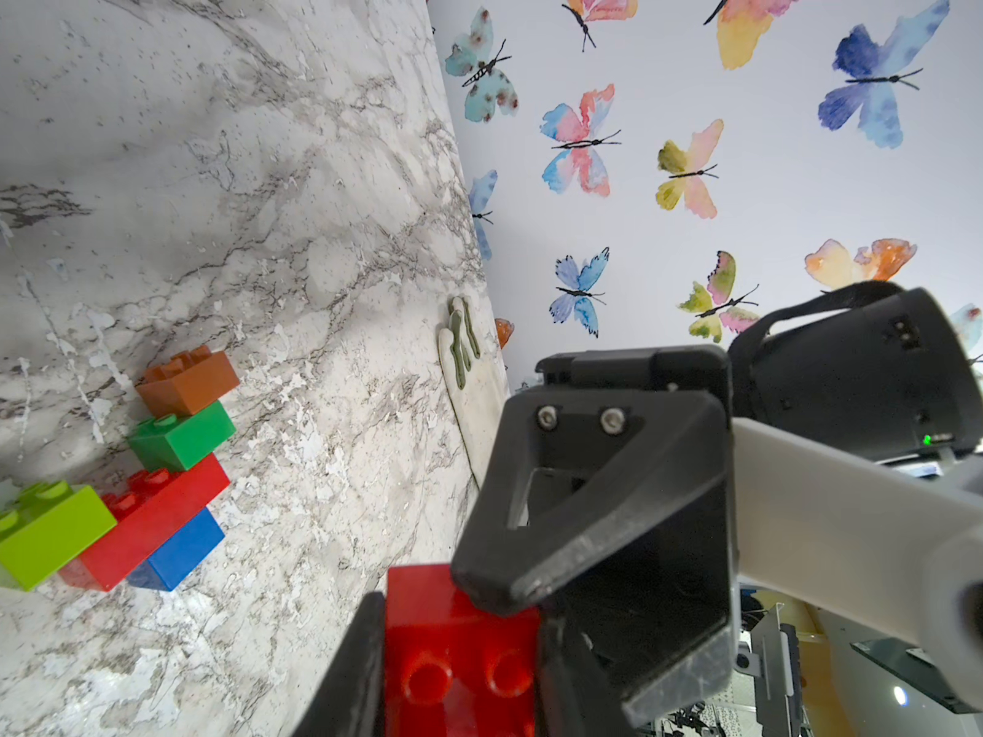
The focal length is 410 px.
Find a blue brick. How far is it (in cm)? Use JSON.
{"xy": [175, 559], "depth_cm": 18.8}
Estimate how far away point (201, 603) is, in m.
0.227
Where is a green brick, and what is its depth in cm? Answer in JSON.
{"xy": [19, 543], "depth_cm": 14.3}
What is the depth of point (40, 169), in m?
0.184
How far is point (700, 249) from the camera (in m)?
0.650
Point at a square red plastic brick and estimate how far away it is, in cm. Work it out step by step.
Pixel: (462, 653)
Edges: (384, 649), (536, 652)
Span in pixels = √((536 − 384)² + (652 − 649)²) = 152 px
Physical span ≈ 2.7 cm
Distance = focal length × physical span ÷ span in pixels = 410 × 2.7 ÷ 152 = 7.3 cm
